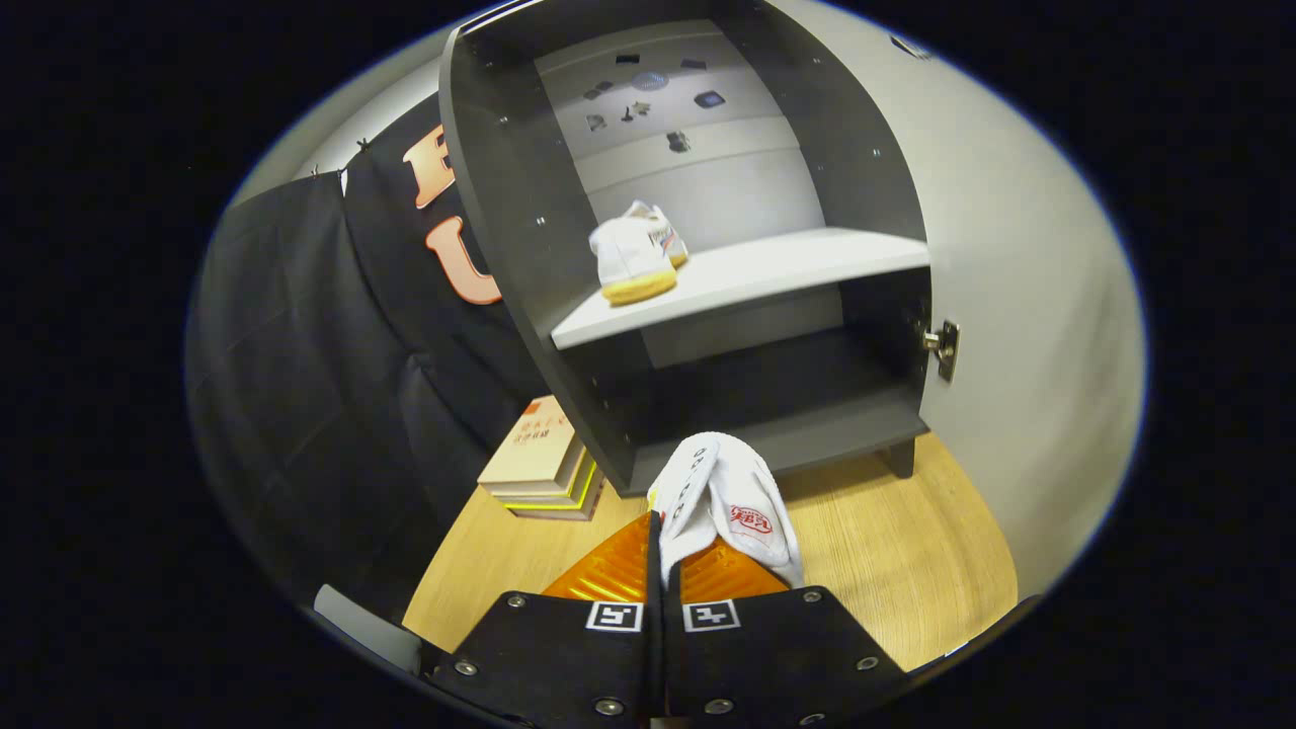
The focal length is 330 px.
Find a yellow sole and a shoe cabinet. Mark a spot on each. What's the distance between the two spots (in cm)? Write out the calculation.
Yellow sole: at (640, 288), depth ≈ 24.3 cm
Shoe cabinet: at (506, 203), depth ≈ 22.7 cm
Difference in the image plane ≈ 15.1 cm
Depth difference = 24.3 − 22.7 = 1.6 cm
Straight-line distance = √(difference in the image plane² + depth difference²) = √(15.1² + 1.6²) = 15.2 cm
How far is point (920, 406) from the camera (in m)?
0.26
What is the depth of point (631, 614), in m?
0.06
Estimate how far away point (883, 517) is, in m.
0.29
